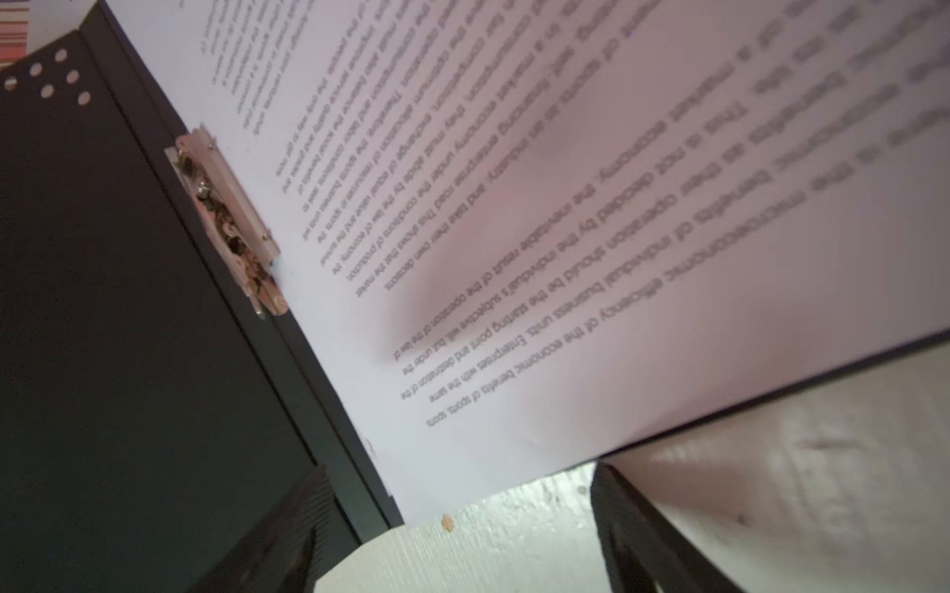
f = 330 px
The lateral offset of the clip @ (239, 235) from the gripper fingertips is 10.3 cm left.
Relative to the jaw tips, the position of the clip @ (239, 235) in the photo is higher.
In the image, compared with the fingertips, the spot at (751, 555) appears lower.
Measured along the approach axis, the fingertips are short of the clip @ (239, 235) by 9.4 cm.
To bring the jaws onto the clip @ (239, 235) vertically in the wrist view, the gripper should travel 4.0 cm up.
